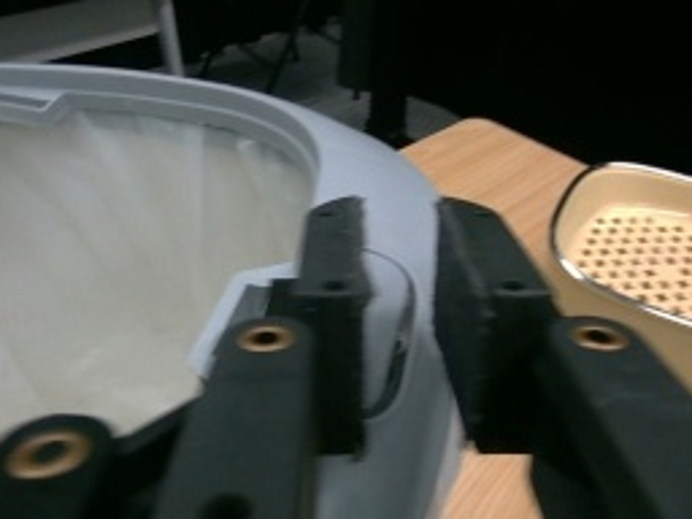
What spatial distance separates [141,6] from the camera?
6.374 feet

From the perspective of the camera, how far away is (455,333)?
90mm

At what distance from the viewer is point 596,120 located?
1200 mm

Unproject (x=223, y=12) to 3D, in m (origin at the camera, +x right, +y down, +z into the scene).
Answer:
(-0.463, -0.935, 2.233)

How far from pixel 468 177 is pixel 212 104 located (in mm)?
442

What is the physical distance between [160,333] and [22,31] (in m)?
1.859

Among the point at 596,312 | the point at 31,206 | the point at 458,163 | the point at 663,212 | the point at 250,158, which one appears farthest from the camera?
the point at 458,163

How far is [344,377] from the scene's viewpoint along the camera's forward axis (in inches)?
3.16

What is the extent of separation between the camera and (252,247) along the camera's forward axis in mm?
212

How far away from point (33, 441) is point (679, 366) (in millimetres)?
312

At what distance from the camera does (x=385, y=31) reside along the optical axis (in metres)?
1.487

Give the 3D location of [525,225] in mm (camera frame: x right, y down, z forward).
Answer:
(167, -31, 540)

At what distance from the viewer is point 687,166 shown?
1068 millimetres

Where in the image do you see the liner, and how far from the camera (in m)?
(60, 295), 0.241 m

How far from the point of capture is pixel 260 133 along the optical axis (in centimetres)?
18.7

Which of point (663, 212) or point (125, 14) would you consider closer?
point (663, 212)

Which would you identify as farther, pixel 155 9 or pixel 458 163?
pixel 155 9

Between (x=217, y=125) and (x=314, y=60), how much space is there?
7.513ft
